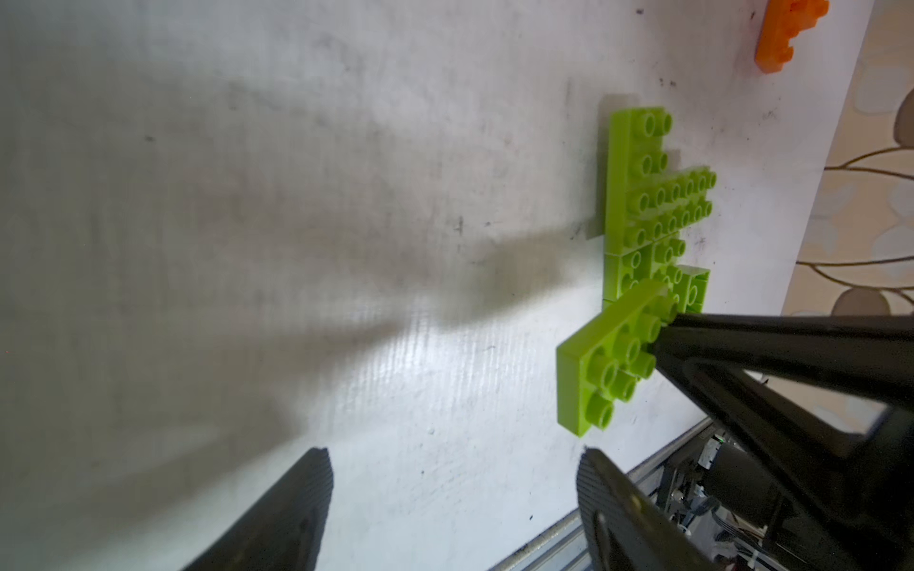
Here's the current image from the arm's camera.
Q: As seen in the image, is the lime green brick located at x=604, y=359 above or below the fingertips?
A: Above
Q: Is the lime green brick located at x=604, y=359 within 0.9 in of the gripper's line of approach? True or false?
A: False
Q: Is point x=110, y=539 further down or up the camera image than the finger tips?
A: Down
